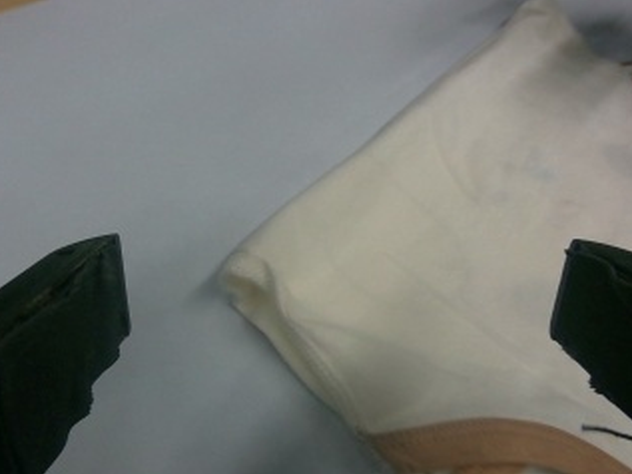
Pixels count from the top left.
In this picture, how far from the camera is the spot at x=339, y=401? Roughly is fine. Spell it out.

five inches

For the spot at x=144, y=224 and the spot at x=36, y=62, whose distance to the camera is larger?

the spot at x=36, y=62

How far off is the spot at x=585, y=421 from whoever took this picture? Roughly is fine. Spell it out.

six inches

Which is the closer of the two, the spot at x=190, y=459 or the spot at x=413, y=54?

the spot at x=190, y=459

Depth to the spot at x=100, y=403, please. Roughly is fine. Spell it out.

five inches

